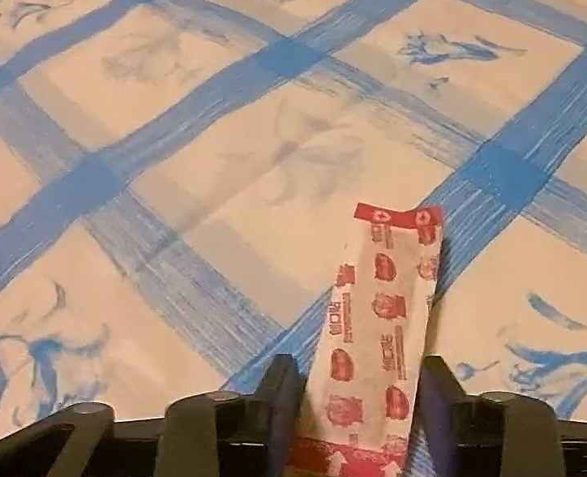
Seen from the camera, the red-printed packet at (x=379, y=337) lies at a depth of 148 mm.
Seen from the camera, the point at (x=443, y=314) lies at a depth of 179 mm.
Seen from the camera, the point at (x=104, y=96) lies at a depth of 270 mm.
